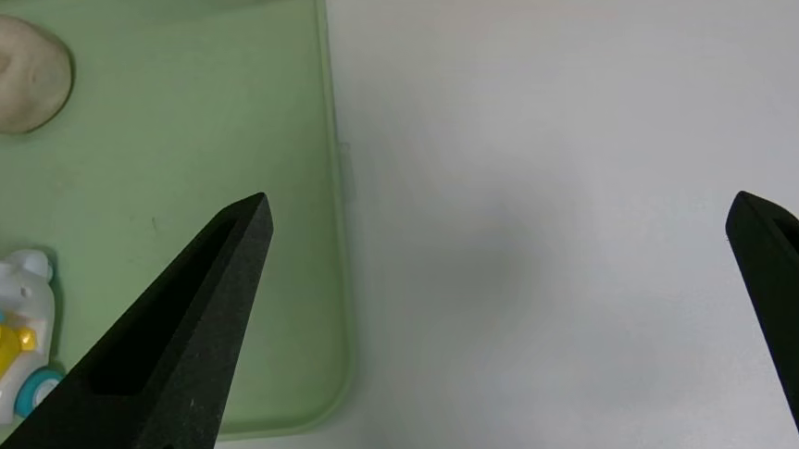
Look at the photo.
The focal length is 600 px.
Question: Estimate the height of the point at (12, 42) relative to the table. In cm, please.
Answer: Its height is 3.8 centimeters.

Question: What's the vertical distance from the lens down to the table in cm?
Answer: It's 28.8 centimeters up.

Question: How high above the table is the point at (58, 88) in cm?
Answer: It's 1.5 centimeters up.

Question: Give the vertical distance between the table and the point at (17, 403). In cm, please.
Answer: It's 2.8 centimeters up.

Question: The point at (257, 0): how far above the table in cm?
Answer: It's 0.0 centimeters up.

